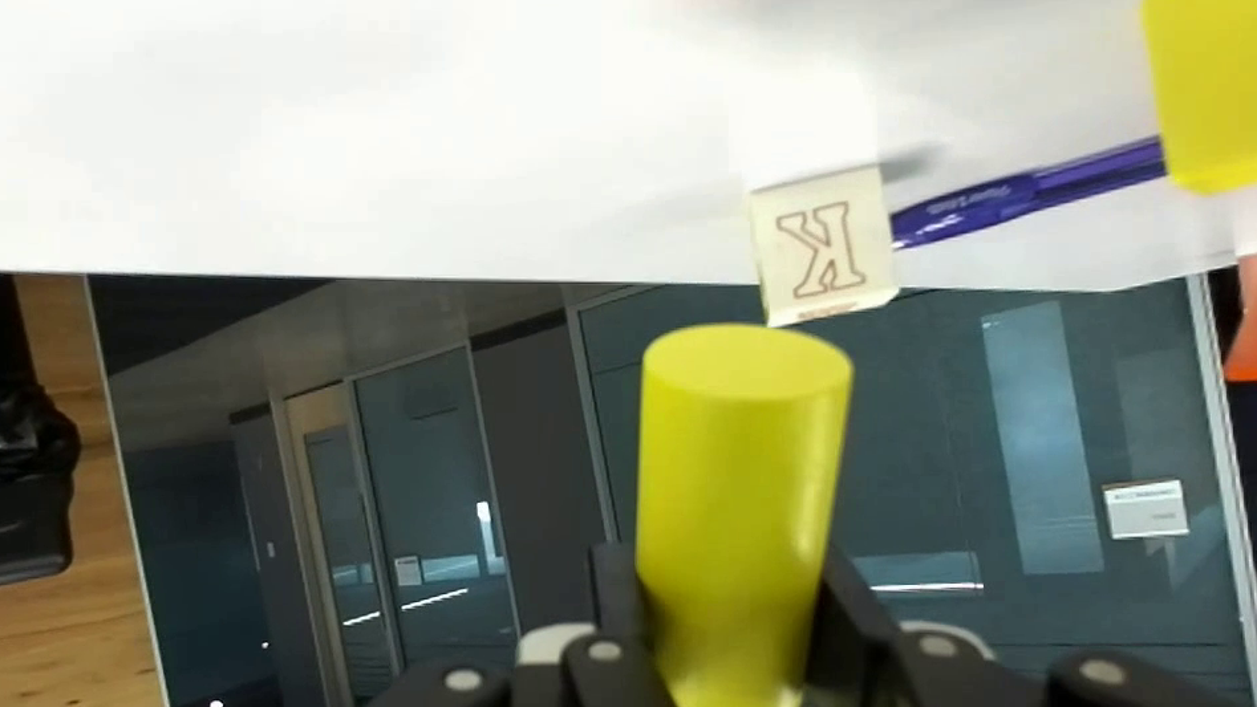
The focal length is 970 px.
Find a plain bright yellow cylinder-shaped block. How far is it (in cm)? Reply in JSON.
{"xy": [743, 494], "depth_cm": 13.4}
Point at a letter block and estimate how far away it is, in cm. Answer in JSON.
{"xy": [824, 246], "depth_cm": 22.6}
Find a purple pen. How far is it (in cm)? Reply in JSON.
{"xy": [1016, 202], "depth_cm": 26.3}
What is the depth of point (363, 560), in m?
4.840
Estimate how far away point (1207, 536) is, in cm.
301.7
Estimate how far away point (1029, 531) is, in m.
3.292
